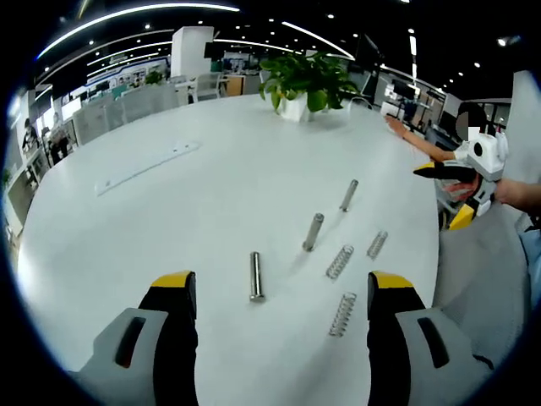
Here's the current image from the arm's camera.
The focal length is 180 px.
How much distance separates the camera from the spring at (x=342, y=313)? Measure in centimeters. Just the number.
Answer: 15.7
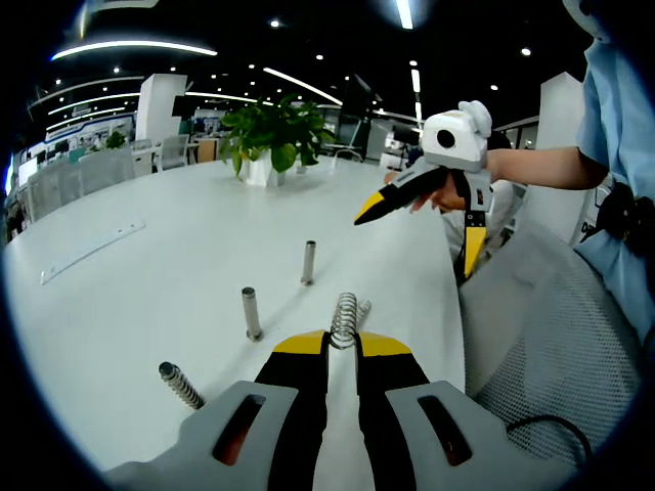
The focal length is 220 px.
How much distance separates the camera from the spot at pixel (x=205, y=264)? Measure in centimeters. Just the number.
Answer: 26.3
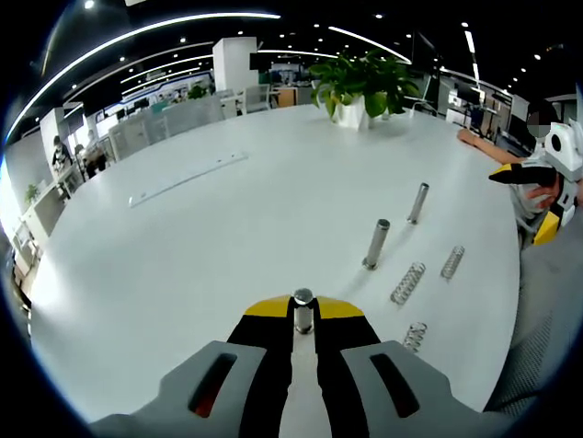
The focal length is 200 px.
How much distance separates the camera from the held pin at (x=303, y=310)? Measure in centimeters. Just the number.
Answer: 11.2
